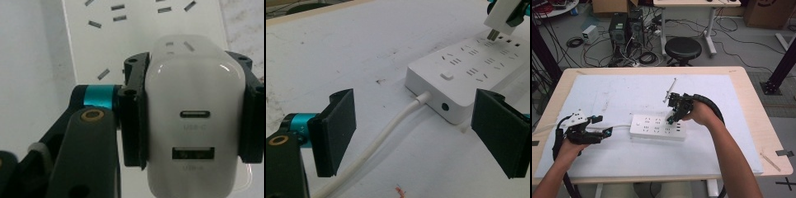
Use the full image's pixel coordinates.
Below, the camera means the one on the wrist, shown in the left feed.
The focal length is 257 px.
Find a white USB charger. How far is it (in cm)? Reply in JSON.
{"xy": [195, 124], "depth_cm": 8.5}
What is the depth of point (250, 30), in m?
0.169
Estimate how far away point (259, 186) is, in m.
0.166
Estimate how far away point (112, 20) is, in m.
0.141
